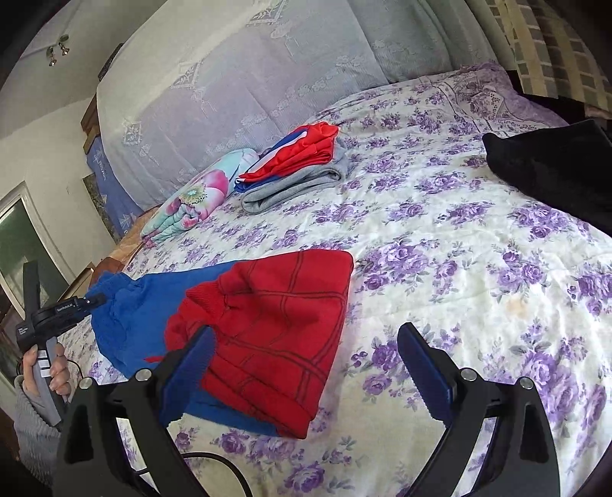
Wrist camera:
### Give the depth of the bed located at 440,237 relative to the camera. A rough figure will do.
Depth: 0.19 m.

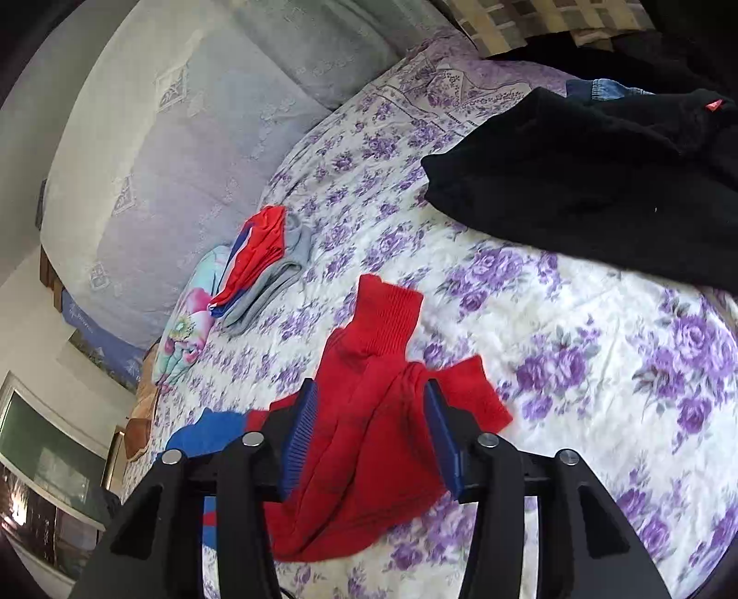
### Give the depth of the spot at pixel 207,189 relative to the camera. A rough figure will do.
Depth: 0.75 m.

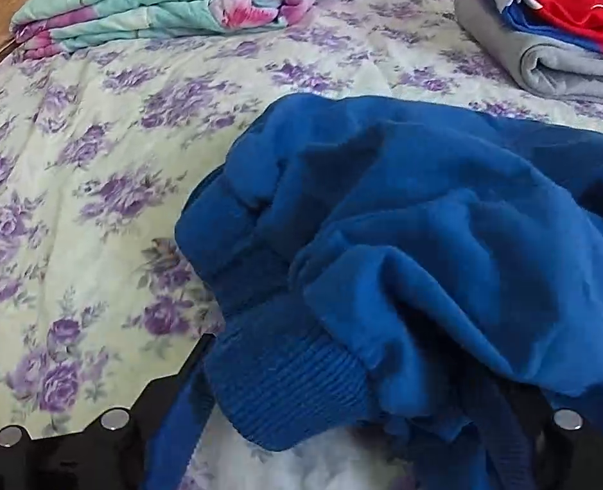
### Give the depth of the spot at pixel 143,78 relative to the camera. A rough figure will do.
Depth: 0.30 m.

